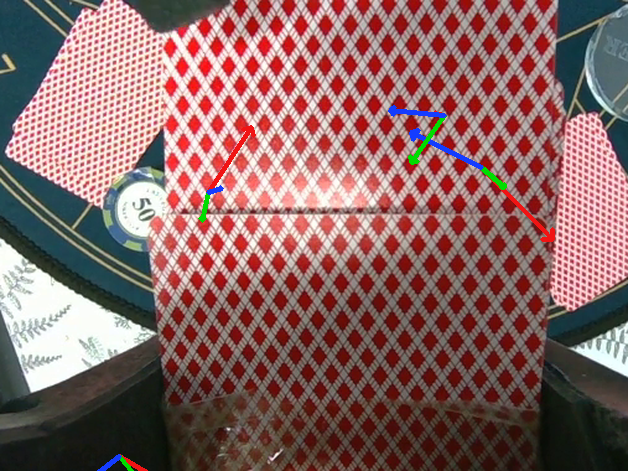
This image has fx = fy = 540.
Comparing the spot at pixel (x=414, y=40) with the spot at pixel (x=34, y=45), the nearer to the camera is the spot at pixel (x=414, y=40).
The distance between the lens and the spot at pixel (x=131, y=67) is 11.3 inches.
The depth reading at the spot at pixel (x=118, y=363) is 3.8 inches.
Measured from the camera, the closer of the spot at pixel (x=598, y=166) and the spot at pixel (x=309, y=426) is the spot at pixel (x=309, y=426).
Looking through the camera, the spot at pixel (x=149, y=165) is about 11.3 inches away.
